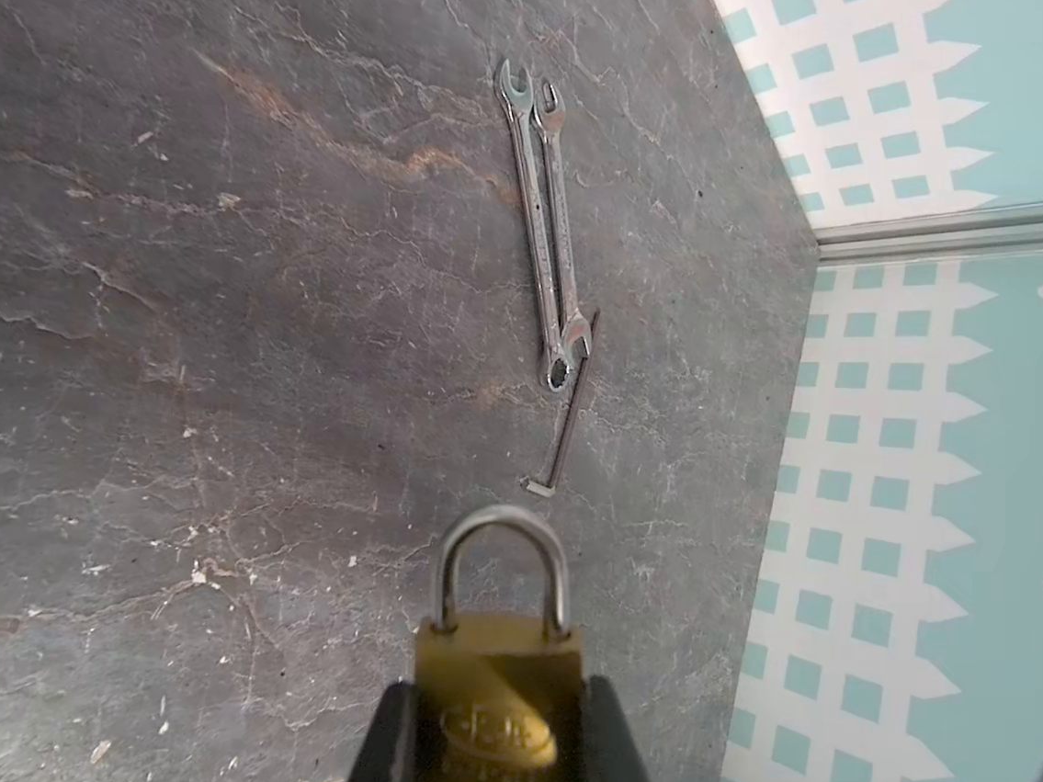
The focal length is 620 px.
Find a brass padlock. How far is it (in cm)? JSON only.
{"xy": [497, 665], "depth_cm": 8.7}
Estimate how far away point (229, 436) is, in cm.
22.5
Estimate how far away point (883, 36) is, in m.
0.523
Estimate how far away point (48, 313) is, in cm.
18.5
